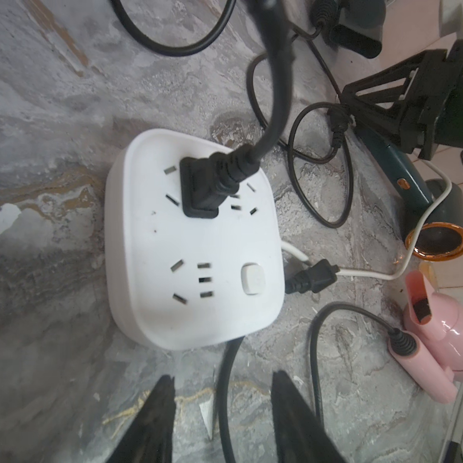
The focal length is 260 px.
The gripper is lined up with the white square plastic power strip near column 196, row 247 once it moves 1 cm to the left and 3 cm up.
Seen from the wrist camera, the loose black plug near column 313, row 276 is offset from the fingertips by 7 cm to the right.
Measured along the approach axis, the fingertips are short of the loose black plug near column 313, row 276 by 10 cm.
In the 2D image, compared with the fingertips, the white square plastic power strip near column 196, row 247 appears higher.
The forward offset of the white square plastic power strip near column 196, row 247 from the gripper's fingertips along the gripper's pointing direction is 4 cm.
